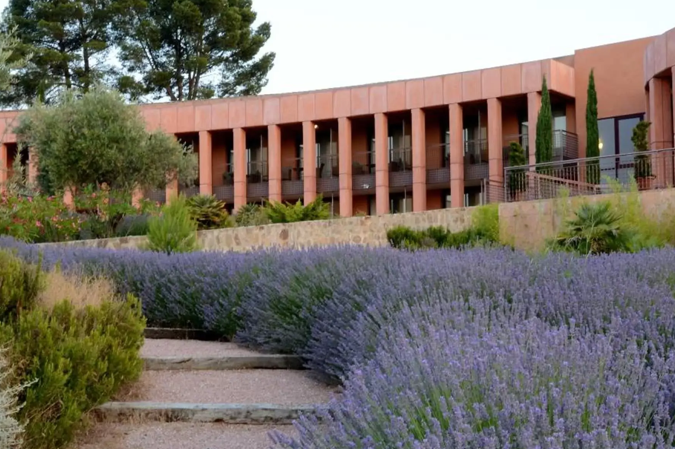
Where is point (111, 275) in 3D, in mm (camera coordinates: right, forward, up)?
(-2150, 8392, -493)

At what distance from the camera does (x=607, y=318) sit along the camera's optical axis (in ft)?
14.6

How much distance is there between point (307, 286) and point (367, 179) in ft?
87.4

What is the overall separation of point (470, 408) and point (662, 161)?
16791 mm

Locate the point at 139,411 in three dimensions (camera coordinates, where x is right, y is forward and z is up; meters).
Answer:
(-1.08, 4.76, -1.02)

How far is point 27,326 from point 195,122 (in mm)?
30020

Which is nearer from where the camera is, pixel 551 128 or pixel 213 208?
pixel 213 208

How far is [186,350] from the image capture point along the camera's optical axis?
6502 millimetres

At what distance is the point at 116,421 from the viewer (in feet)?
15.5

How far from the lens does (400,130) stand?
32.8 meters

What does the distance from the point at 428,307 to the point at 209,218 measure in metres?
16.8

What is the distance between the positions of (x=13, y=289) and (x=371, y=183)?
28255 millimetres

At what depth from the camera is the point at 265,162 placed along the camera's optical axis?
34614 mm

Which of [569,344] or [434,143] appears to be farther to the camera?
[434,143]

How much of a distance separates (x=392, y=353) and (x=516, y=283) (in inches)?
61.3

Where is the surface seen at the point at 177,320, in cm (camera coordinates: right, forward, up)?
(-145, 794, -87)

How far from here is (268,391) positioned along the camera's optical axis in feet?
17.5

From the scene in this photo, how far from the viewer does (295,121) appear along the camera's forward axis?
32444mm

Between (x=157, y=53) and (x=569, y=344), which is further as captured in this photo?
(x=157, y=53)

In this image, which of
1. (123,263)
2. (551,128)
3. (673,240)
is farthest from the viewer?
(551,128)

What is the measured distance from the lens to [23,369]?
13.4 feet

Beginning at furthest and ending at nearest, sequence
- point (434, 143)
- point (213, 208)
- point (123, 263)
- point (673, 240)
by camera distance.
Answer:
point (434, 143), point (213, 208), point (673, 240), point (123, 263)

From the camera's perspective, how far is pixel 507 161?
29735 millimetres
